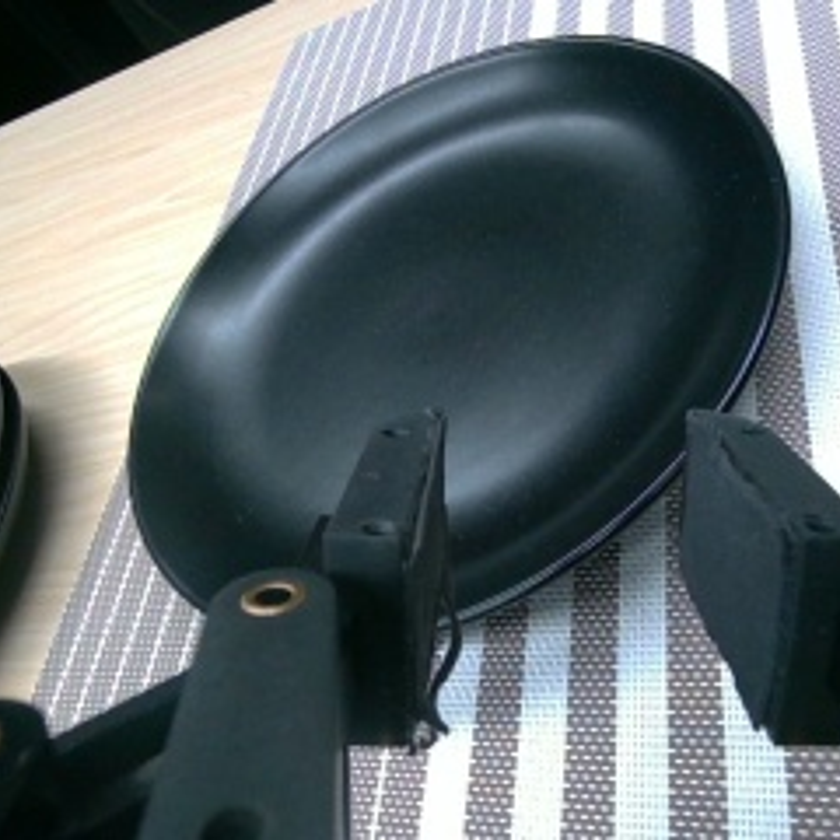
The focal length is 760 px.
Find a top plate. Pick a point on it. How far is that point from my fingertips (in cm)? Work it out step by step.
Where the fingertips would meet: pixel (559, 464), depth ≈ 11.2 cm
Top plate: pixel (502, 260), depth ≈ 24.6 cm
Ahead = object depth - fingertip depth = 24.6 - 11.2 = 13.4 cm
Right of the fingertips ≈ -0.8 cm
Down from the fingertips ≈ -5.8 cm
Total distance = √(ahead² + right² + down²) = √(13.4² + (-0.8)² + (-5.8)²) = 14.6 cm
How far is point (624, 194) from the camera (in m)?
0.234
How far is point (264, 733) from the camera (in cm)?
5.5
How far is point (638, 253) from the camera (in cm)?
22.1
